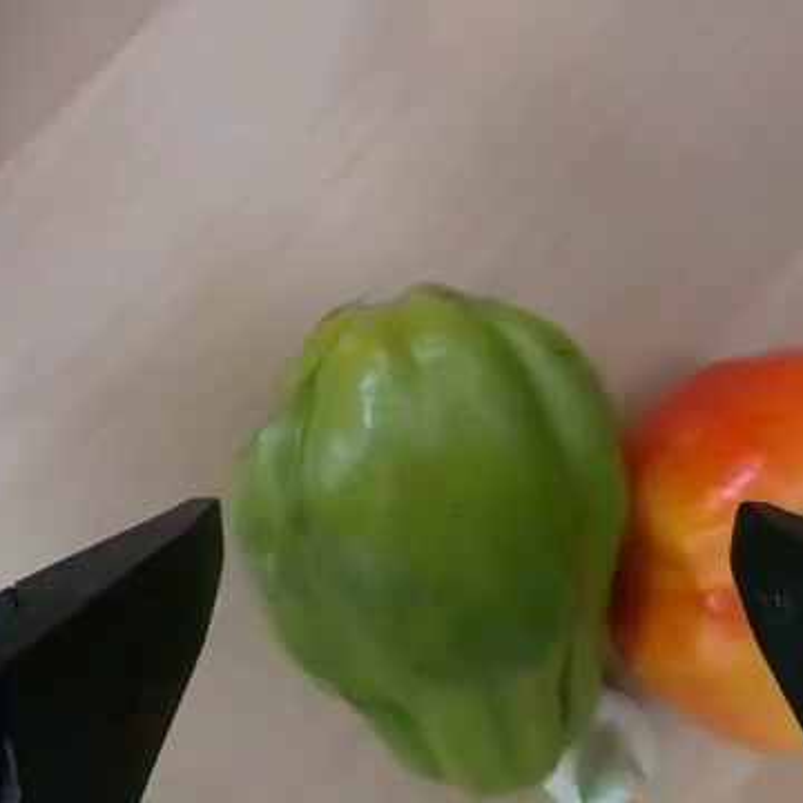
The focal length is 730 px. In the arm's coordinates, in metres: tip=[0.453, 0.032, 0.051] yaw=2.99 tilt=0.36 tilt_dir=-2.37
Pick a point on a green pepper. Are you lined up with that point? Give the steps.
Green pepper: at (433, 558)
Going straight down, the gripper lands at: (479, 532)
Gap right in the picture ≈ -0.006 m
Gap up in the picture ≈ -0.004 m
Picture right, in the arm's axes = (cos(yaw), sin(yaw)) = (cos(2.99), sin(2.99)) = (-0.989, 0.151)
Picture up, in the arm's axes = (-sin(yaw), cos(yaw)) = (-0.151, -0.989)
Move = gap right × picture right + gap up × picture up = -0.006 × (-0.989, 0.151) + (-0.004) × (-0.151, -0.989) = (0.007, 0.003) m
Goal = tip + move = (0.453, 0.032) + (0.007, 0.003) = (0.460, 0.035) m
Distance to move = √(0.007² + 0.003²) = 0.008 m
Lined up (within 0.02 m)? 0.008 < 0.02, so yes
